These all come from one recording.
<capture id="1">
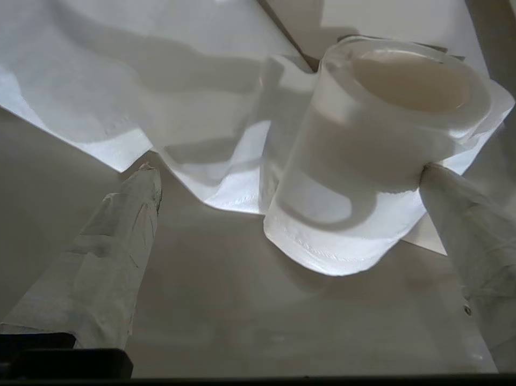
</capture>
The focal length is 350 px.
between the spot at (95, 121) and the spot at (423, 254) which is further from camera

Comparing the spot at (423, 254) and the spot at (95, 121), the more distant object is the spot at (423, 254).

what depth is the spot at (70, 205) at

Along the camera's viewing axis, the spot at (70, 205) is 149 millimetres out.

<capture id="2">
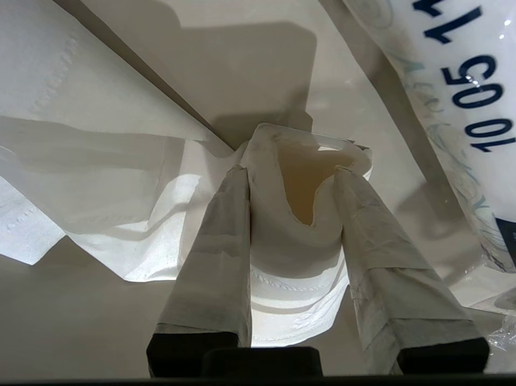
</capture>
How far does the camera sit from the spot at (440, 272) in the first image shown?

The distance between the lens and the spot at (440, 272) in the first image shown is 242 millimetres.

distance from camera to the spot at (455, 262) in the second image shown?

The depth at the spot at (455, 262) in the second image shown is 237 millimetres.

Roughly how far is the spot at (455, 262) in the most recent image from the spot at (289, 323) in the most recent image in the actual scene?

The distance separating the spot at (455, 262) in the most recent image and the spot at (289, 323) in the most recent image is roughly 142 millimetres.

